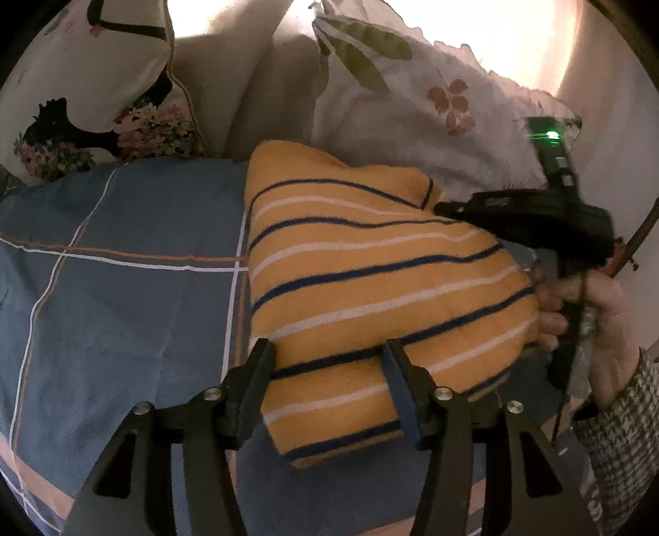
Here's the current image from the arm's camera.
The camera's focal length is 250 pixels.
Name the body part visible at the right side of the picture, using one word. Hand
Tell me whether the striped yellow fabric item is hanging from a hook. No, the striped yellow fabric item is not hanging from a hook.
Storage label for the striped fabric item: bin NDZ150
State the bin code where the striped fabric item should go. The striped fabric item should go in bin NDZ150.
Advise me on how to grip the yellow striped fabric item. Pinch a fold of the soft fabric between the jaws and lift it gently so that it doesn't snag or drag the bedding.
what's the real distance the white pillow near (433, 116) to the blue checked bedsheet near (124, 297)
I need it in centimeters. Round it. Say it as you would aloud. thirty-six centimetres
